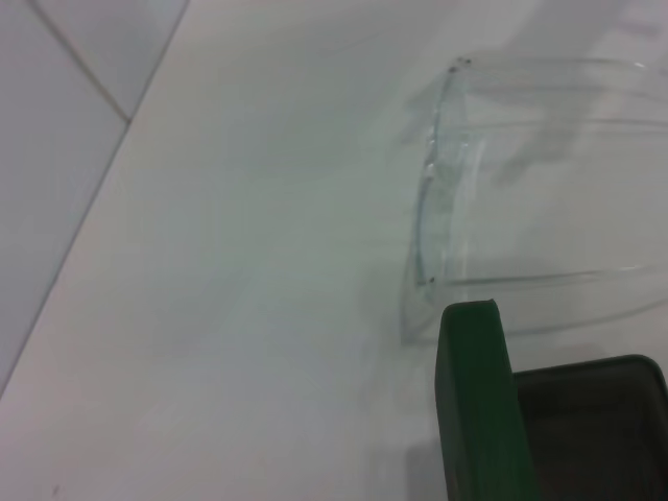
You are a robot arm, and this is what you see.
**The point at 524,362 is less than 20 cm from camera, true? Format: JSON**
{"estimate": false}

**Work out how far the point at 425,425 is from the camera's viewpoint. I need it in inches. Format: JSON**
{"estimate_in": 11.7}

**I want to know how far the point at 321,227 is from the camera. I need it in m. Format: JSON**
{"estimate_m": 0.384}

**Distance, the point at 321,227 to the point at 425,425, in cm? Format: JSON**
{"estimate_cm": 13.9}

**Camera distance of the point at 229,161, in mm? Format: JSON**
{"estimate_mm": 444}

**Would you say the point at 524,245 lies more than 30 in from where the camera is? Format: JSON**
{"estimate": false}

